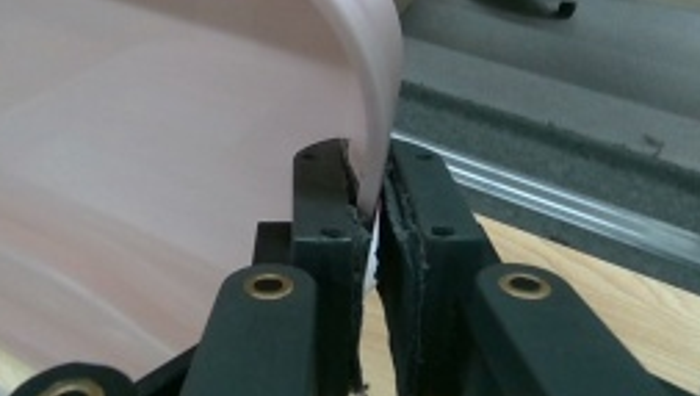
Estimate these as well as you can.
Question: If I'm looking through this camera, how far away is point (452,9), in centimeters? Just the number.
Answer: 181.0

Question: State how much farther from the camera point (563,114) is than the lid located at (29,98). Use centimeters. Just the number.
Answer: 130.6

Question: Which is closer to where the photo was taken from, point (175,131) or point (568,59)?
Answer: point (175,131)

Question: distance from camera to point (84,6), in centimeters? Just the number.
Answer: 15.3

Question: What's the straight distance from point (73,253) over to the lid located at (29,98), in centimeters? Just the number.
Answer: 5.8

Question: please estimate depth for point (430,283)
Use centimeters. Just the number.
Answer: 8.1

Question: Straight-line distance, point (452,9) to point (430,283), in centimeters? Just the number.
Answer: 184.8

